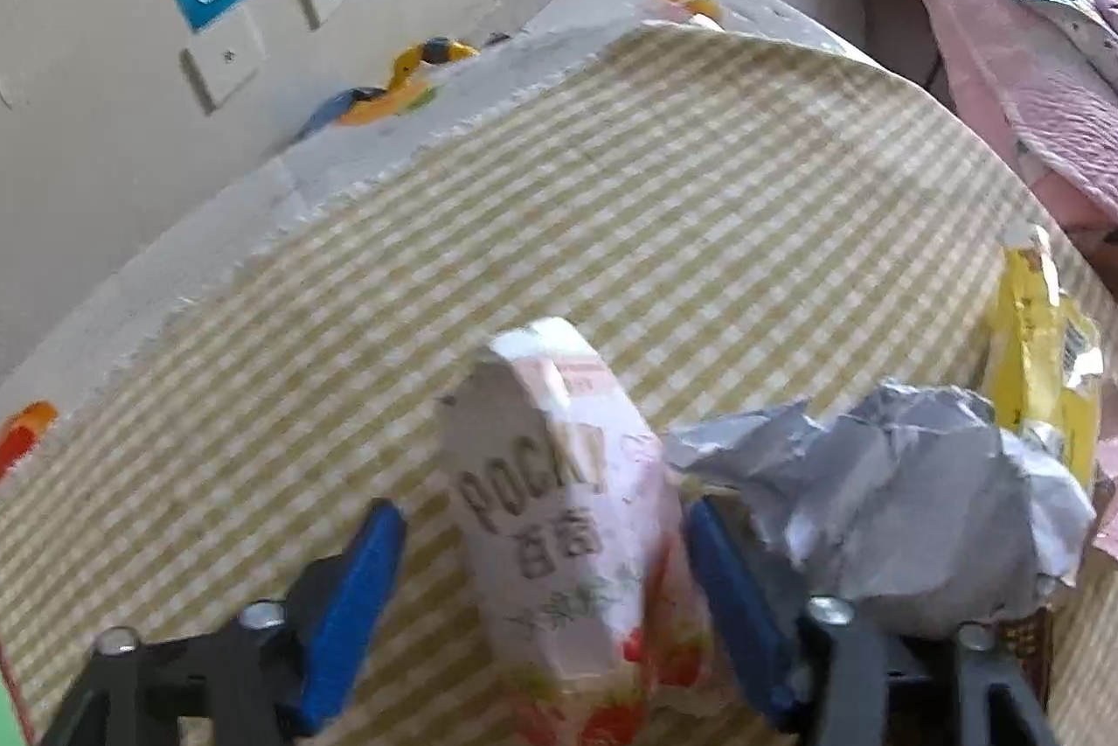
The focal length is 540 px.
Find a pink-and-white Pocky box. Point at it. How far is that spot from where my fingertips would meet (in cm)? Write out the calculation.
Where the fingertips would meet: pixel (547, 509), depth ≈ 13.1 cm
Pink-and-white Pocky box: pixel (579, 547), depth ≈ 9.8 cm
Ahead = object depth − fingertip depth = 9.8 − 13.1 = -3.3 cm
Right of the fingertips ≈ 0.6 cm
Down from the fingertips ≈ -0.1 cm
Total distance = √(ahead² + right² + down²) = √((-3.3)² + 0.6² + (-0.1)²) = 3.4 cm
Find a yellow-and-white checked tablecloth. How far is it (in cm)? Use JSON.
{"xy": [638, 190], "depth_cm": 18.5}
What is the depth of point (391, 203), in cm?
18.6
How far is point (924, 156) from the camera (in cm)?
19.6
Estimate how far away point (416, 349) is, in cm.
16.1
